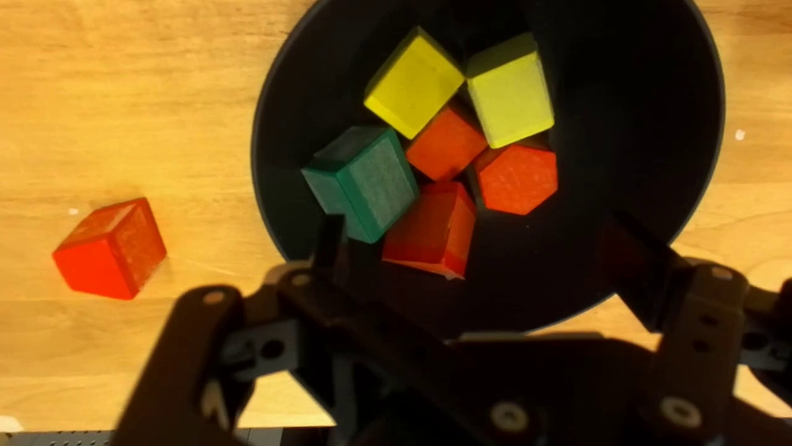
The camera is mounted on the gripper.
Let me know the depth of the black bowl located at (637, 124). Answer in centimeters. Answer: 19.2 cm, roughly.
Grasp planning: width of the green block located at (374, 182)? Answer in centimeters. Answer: Close to 4.4 cm.
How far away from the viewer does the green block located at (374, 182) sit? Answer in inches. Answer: Its depth is about 7.8 in.
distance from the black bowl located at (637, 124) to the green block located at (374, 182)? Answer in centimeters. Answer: Around 11.4 cm, point to point.
